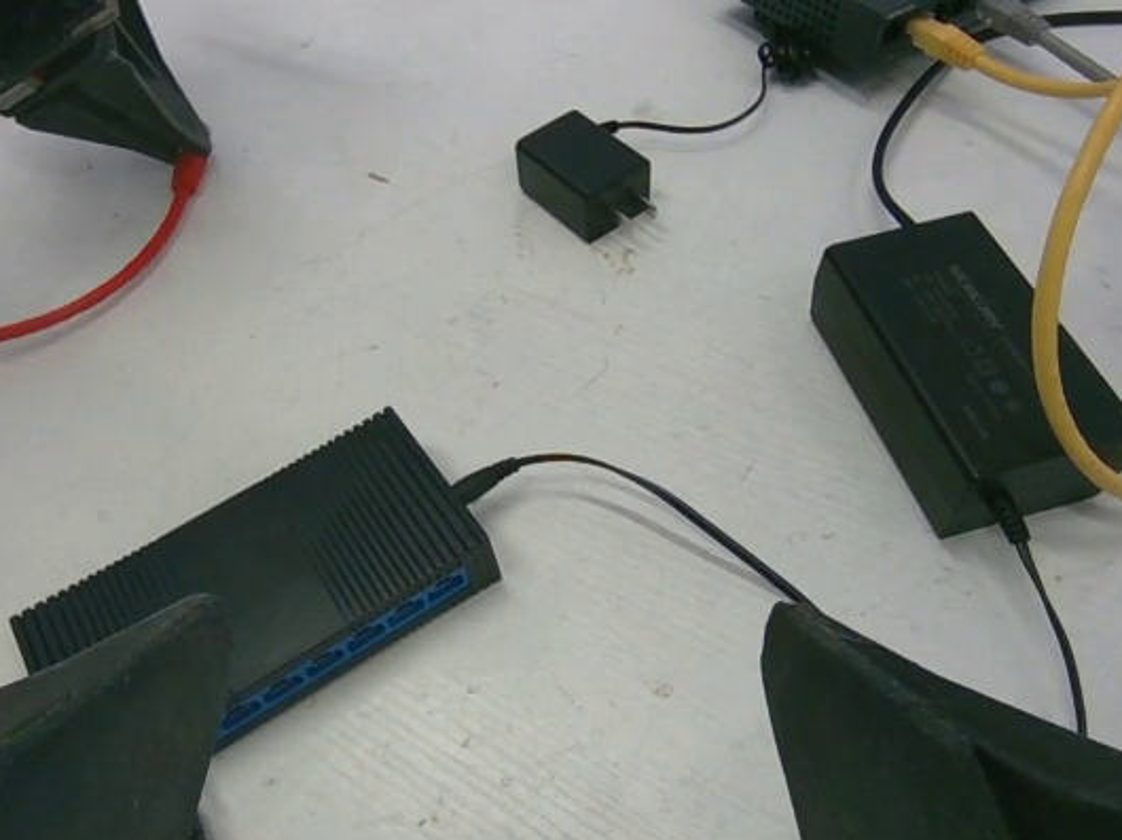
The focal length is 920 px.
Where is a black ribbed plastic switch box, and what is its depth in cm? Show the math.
Pixel: (344, 551)
Opposite edges: (208, 513), (308, 692)
Size in pixels = √((308 − 208)² + (692 − 513)²) = 205 px
Physical size ≈ 6.8 cm
Depth = focal length × physical size / size in pixels = 920 × 6.8 / 205 = 30.5 cm
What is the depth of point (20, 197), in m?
0.441
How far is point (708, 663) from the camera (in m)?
0.284
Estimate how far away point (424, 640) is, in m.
0.297
